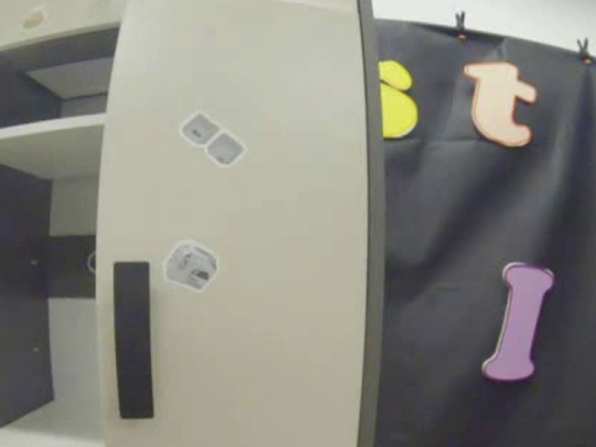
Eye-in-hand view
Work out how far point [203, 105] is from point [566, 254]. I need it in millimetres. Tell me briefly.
Point [203, 105] and point [566, 254] sit about 924mm from each other.
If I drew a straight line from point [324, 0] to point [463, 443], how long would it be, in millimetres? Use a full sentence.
The segment joining point [324, 0] and point [463, 443] has a length of 1044mm.
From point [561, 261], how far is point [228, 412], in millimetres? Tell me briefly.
Point [228, 412] lies at a distance from point [561, 261] of about 907mm.
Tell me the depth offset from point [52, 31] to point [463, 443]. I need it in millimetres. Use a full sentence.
Taking point [52, 31] as the reference, point [463, 443] is farther away by 455mm.
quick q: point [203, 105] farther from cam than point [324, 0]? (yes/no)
no
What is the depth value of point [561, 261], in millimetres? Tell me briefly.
Point [561, 261] is at a depth of 967mm.
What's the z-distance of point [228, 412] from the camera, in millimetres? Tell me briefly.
Point [228, 412] sits 386mm from the camera.
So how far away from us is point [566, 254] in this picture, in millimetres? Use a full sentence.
From the look of it, point [566, 254] is 968mm from the camera.
